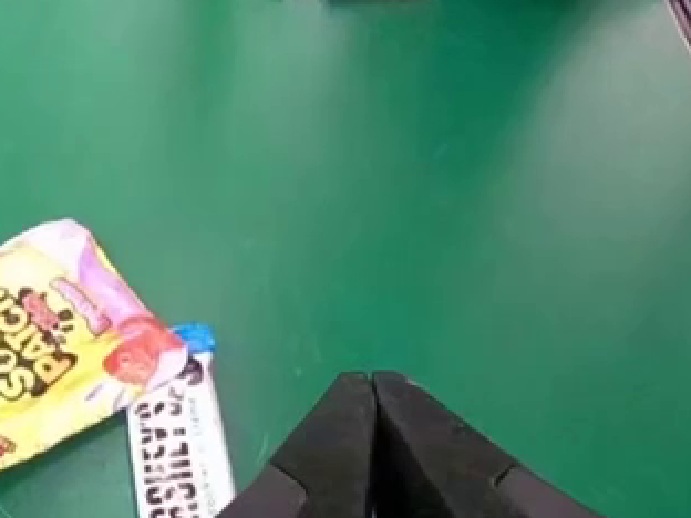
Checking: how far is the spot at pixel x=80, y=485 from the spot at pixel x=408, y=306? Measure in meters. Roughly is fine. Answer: 0.14 m
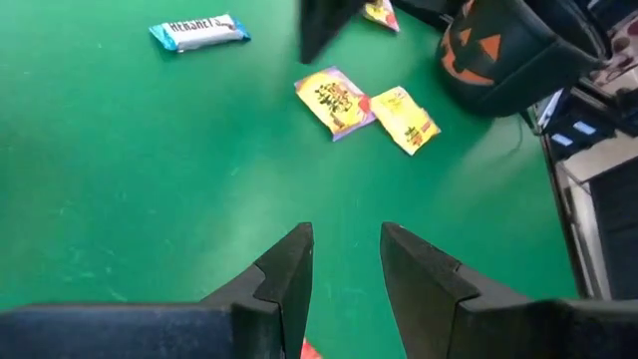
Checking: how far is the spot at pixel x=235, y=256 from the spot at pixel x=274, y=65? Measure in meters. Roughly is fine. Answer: 0.21 m
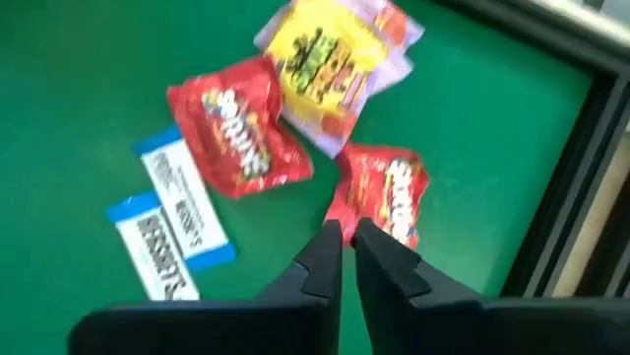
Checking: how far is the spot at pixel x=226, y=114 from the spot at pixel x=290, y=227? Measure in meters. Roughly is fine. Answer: 0.08 m
